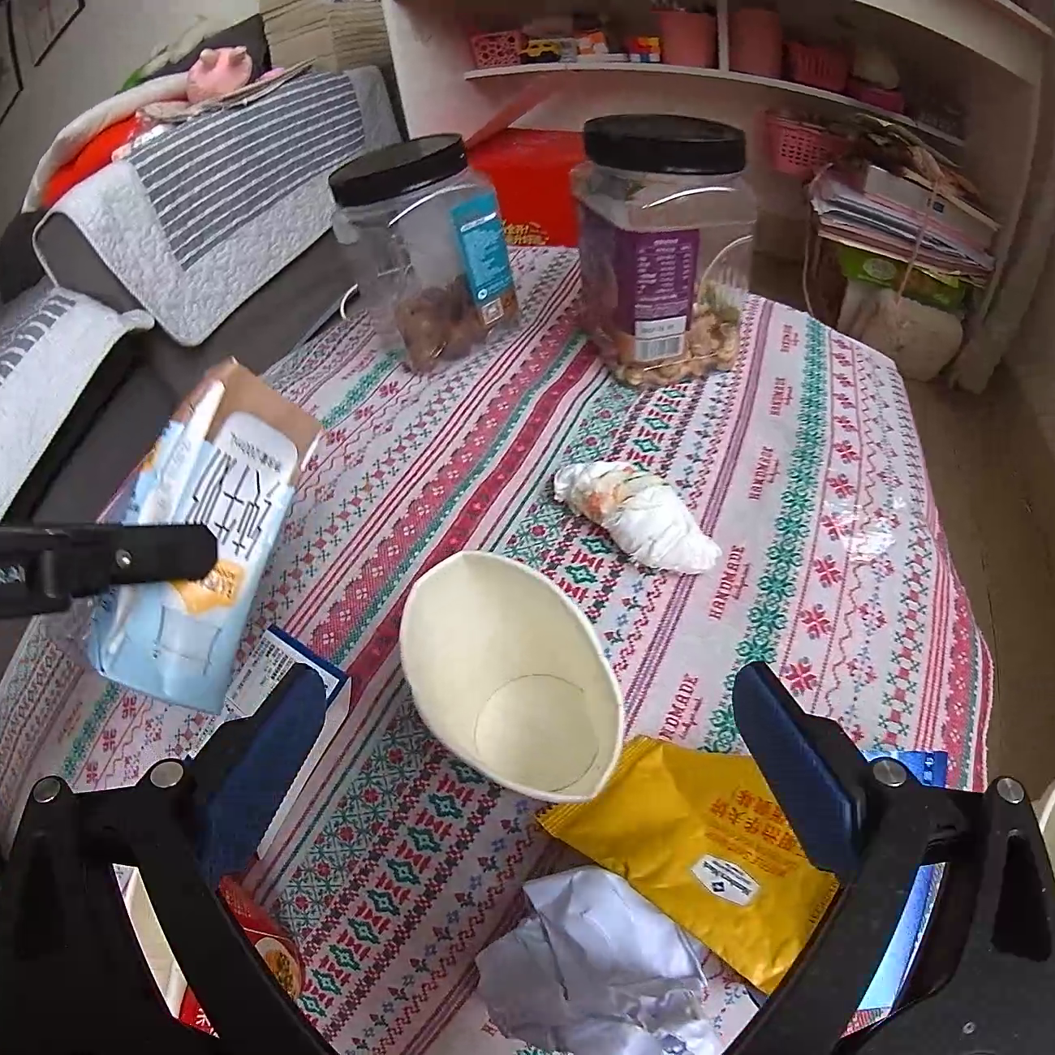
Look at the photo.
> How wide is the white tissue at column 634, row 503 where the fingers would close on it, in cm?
3.8 cm
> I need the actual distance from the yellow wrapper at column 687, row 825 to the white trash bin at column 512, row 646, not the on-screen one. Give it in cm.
9.3 cm
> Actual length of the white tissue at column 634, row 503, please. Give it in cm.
8.6 cm
